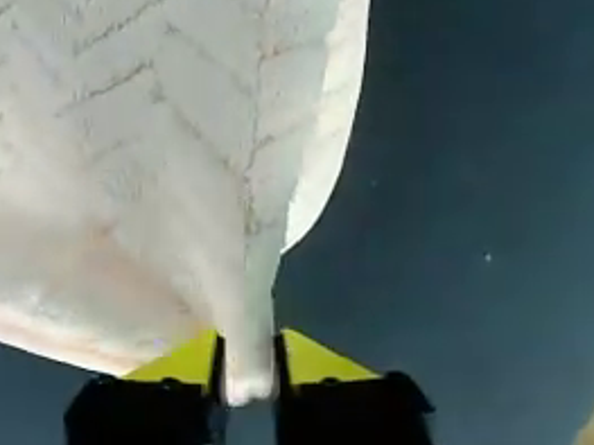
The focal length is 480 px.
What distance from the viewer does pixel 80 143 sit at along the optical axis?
0.151 meters

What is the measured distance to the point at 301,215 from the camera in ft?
0.574

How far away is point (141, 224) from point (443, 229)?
0.122 m

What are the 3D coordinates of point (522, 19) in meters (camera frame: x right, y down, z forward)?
(0.098, -0.083, 0.173)

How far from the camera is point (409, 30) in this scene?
166 mm

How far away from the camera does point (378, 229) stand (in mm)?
191

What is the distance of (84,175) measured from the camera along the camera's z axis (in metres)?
0.154

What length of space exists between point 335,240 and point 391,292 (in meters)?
0.037

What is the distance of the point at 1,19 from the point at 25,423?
187 mm

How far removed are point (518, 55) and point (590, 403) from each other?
0.246 meters

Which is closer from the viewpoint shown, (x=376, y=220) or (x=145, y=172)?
(x=145, y=172)

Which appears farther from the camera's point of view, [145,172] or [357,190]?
[357,190]

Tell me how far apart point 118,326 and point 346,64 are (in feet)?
0.399

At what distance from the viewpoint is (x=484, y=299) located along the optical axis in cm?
21.5

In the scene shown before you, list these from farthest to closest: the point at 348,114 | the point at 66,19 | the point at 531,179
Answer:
the point at 531,179 > the point at 348,114 > the point at 66,19

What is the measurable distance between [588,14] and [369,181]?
13.6 cm

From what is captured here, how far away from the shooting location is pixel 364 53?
163 millimetres

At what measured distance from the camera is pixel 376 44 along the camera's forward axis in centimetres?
16.5

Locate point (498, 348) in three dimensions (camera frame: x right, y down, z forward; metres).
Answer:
(0.105, 0.068, 0.228)

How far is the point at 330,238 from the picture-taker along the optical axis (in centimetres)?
18.8

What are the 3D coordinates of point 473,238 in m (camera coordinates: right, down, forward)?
(0.078, 0.008, 0.201)

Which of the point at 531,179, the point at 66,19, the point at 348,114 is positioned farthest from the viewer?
the point at 531,179
